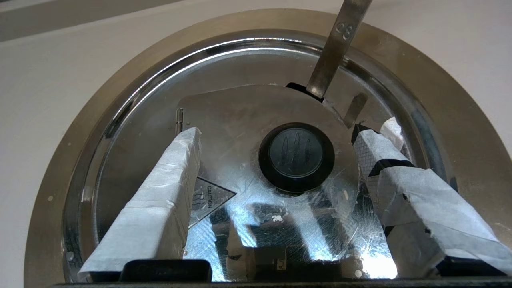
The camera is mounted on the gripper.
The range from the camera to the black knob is 5.8 inches.
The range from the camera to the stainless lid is 6.8 inches.
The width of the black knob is 1.7 inches.
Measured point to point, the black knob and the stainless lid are 2.1 inches apart.
